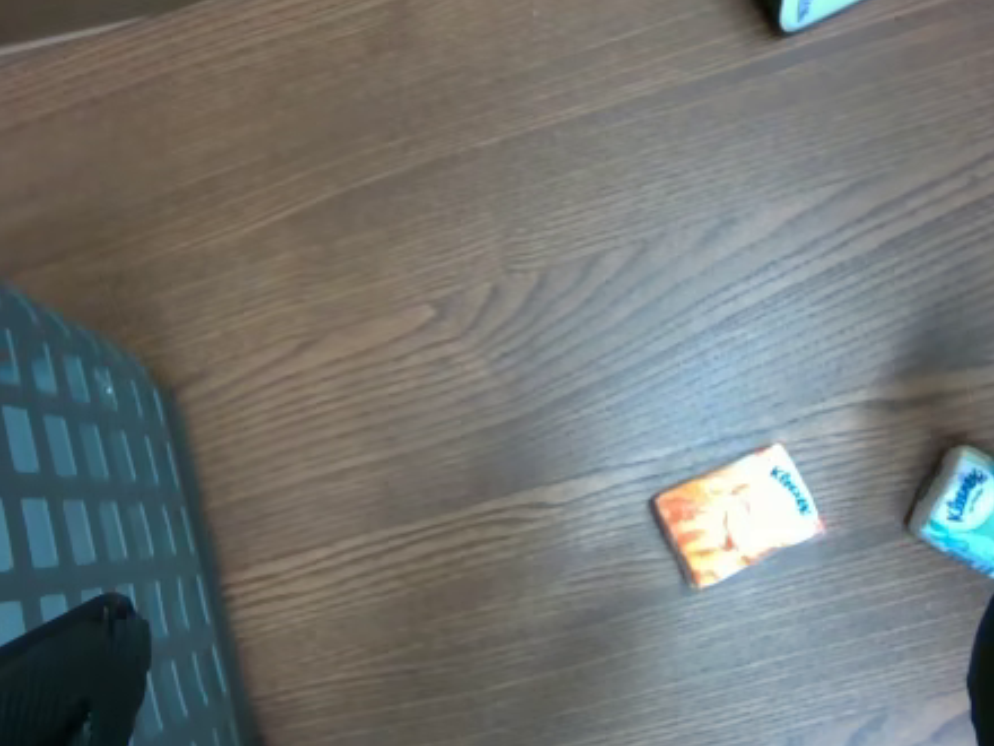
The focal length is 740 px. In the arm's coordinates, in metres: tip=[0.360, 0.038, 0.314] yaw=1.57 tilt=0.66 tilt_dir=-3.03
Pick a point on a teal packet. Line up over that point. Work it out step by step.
Teal packet: pixel (972, 523)
Spot straight below the gripper: (582, 551)
Gap right in the image ≈ 0.196 m
Gap up in the image ≈ 0.016 m
Image right, in the arm's axes = (cos(yaw), sin(yaw)) = (cos(1.57), sin(1.57)) = (0.001, 1.000)
Image up, in the arm's axes = (-sin(yaw), cos(yaw)) = (-1.000, 0.001)
Move = gap right × image right + gap up × image up = 0.196 × (0.001, 1.000) + 0.016 × (-1.000, 0.001) = (-0.016, 0.196) m
Target = tip + move = (0.360, 0.038) + (-0.016, 0.196) = (0.344, 0.234) m
Length of the move = √((-0.016)² + 0.196²) = 0.197 m
Lined up before moving (within 0.02 m)? 0.197 ≥ 0.02, so no
